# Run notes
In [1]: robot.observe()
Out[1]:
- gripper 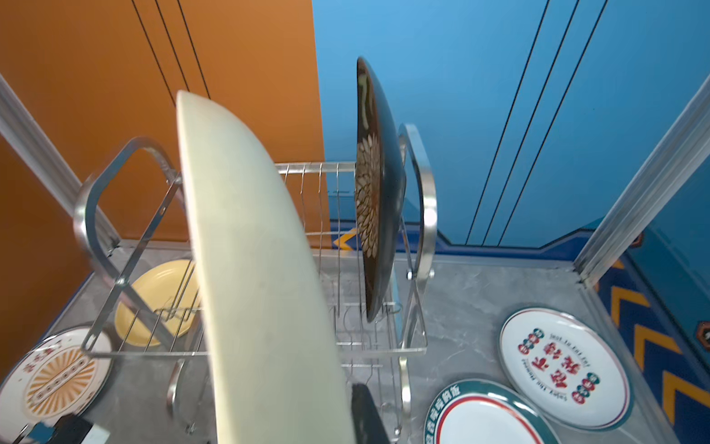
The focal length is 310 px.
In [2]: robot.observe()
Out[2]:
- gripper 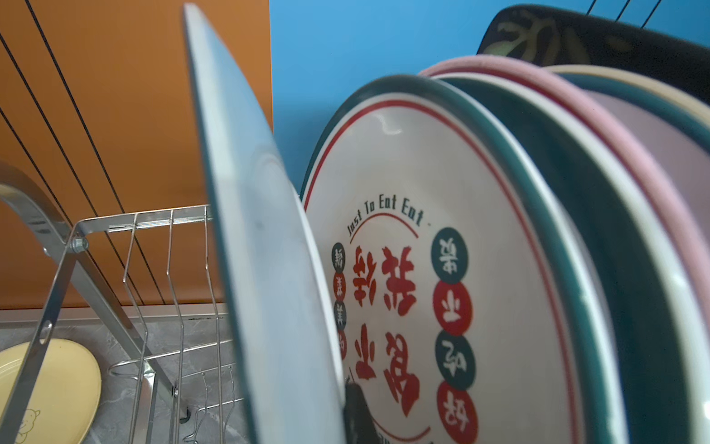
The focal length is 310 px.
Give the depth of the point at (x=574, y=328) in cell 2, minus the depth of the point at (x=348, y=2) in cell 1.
-15 inches.
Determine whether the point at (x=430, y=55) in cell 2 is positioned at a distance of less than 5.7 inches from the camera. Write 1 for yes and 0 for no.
0
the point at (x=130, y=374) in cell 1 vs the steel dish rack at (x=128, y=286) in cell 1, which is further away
The point at (x=130, y=374) in cell 1.
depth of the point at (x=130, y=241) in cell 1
~31 inches.
